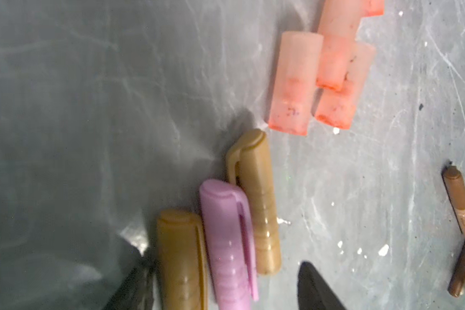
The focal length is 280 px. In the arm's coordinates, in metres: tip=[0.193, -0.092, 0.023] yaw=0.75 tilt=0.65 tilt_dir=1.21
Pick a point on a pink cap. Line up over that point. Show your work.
Pink cap: at (228, 252)
Spot straight below the gripper: (208, 265)
Offset right in the image: about 0.006 m
Offset up in the image: about 0.004 m
Image right, in the arm's axes = (cos(yaw), sin(yaw)) = (cos(0.75), sin(0.75)) = (0.732, 0.682)
Image up, in the arm's axes = (-sin(yaw), cos(yaw)) = (-0.682, 0.732)
Move = offset right * image right + offset up * image up = 0.006 * (0.732, 0.682) + 0.004 * (-0.682, 0.732) = (0.002, 0.007) m
Target = tip + move = (0.193, -0.092) + (0.002, 0.007) = (0.195, -0.085) m
Length of the move = sqrt(0.002^2 + 0.007^2) = 0.007 m
Lined up before moving (within 0.02 m)? 0.007 < 0.02, so yes
